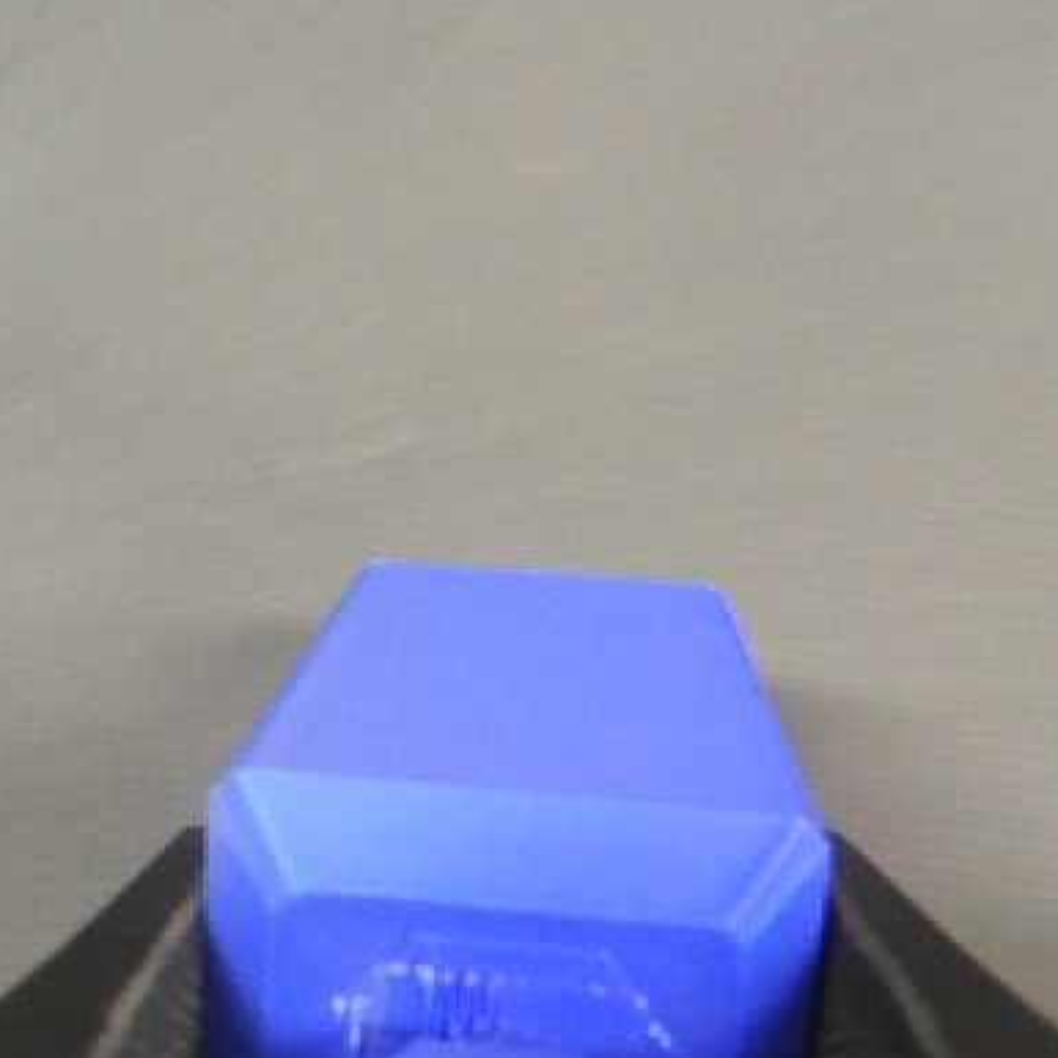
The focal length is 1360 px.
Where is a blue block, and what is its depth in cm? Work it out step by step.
Location: (520, 869)
Opposite edges: (206, 927), (821, 935)
Size in the image = √((821 − 206)² + (935 − 927)²) = 615 px
Physical size ≈ 4.6 cm
Depth = focal length × physical size / size in the image = 1360 × 4.6 / 615 = 10.2 cm
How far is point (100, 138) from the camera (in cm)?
23.9
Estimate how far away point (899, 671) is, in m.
0.231
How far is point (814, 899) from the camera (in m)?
0.104
